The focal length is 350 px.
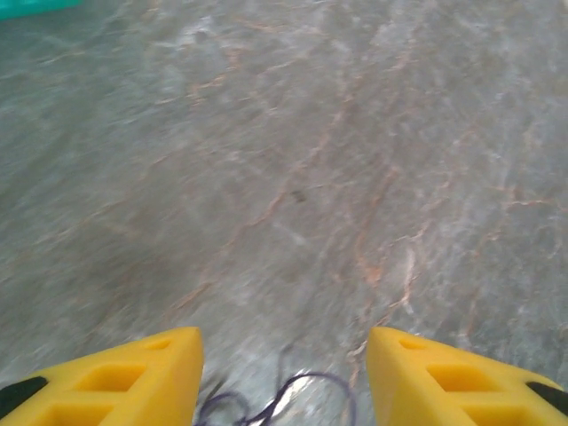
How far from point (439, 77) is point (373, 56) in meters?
0.06

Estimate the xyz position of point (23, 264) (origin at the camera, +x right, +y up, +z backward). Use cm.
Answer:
(-10.2, -2.0, -13.8)

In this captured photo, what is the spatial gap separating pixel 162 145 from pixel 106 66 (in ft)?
0.15

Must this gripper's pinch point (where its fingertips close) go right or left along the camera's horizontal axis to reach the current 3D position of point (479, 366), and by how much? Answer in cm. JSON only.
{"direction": "right", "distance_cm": 3.9}

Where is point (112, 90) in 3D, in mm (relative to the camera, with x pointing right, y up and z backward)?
(-78, 57, -162)

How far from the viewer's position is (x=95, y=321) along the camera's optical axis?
5.69 inches

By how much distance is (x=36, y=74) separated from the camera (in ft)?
0.49

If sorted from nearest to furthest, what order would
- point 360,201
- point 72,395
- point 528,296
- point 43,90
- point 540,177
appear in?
point 72,395 < point 43,90 < point 360,201 < point 528,296 < point 540,177

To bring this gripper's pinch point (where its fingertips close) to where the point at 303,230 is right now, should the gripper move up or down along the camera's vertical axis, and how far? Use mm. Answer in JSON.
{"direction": "up", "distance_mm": 26}

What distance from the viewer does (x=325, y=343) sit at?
0.597 ft

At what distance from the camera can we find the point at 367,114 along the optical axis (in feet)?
0.71

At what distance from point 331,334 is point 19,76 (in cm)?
18.8

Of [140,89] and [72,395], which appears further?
[140,89]

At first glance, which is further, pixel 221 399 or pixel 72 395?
pixel 221 399

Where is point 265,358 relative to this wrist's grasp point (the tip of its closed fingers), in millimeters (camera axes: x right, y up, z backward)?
(-8, -36, -75)

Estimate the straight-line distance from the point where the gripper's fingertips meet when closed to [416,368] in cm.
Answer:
3.6

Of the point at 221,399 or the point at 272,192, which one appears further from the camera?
the point at 272,192

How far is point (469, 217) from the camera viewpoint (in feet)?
0.78

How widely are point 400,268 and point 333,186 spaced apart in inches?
2.53

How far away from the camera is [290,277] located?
0.592 ft

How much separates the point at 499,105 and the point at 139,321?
29.1cm

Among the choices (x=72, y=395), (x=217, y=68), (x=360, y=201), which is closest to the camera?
(x=72, y=395)

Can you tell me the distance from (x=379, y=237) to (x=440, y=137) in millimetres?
91

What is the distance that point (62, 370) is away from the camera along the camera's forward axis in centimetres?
6.8

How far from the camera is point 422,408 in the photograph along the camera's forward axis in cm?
6.0

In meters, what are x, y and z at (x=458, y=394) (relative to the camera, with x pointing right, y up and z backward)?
(0.031, -0.031, -0.060)

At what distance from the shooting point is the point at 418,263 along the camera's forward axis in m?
0.21
